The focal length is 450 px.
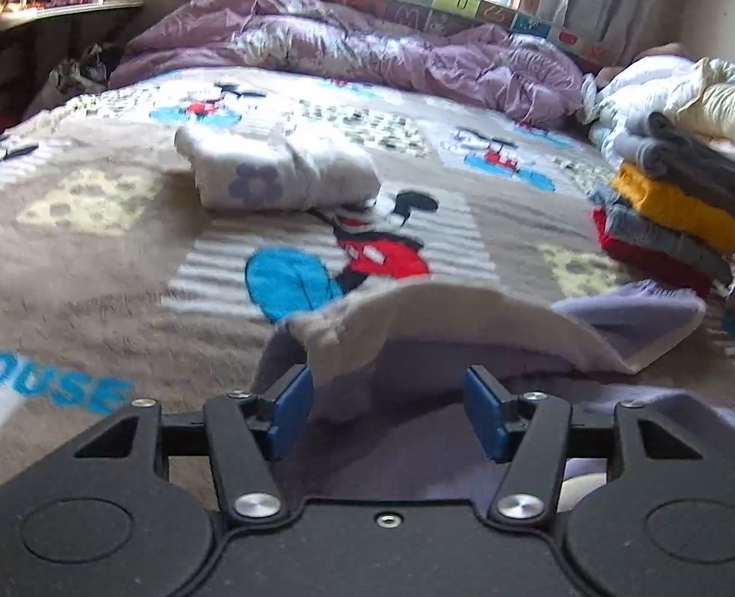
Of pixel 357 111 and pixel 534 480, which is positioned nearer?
pixel 534 480

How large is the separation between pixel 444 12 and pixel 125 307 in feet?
5.59

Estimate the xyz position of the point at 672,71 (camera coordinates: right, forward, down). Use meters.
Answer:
(0.924, 0.985, -0.683)

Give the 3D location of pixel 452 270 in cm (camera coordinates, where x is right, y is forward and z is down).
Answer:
(8.4, 43.8, -2.8)

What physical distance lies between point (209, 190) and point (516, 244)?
0.36m

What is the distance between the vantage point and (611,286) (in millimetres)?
493

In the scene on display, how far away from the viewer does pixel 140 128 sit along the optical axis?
2.024 ft

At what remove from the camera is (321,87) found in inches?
43.86

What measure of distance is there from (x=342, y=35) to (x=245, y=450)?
1.55 metres

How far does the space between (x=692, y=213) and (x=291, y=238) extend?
20.73 inches

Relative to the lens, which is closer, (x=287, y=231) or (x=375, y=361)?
(x=375, y=361)

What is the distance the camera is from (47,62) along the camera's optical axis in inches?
54.81

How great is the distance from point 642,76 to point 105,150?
58.80 inches

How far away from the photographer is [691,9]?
4.364 ft

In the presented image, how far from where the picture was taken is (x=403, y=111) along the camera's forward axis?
103.9 cm

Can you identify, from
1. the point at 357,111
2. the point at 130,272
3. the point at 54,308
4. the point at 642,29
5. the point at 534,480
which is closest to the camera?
the point at 534,480

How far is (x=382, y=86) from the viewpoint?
1.30 metres

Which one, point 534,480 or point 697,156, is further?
point 697,156

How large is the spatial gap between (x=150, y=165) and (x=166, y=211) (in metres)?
0.13

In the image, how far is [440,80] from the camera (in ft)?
4.34

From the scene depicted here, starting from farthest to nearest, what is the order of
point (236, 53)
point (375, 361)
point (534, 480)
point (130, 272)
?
1. point (236, 53)
2. point (130, 272)
3. point (375, 361)
4. point (534, 480)

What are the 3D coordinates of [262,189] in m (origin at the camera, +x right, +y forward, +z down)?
(-0.107, 0.434, -0.110)

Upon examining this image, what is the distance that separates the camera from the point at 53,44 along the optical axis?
1.35 meters
